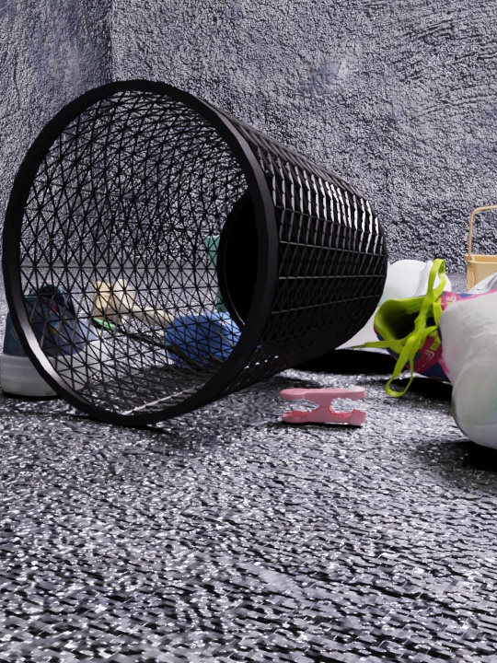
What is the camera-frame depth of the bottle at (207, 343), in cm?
80.9
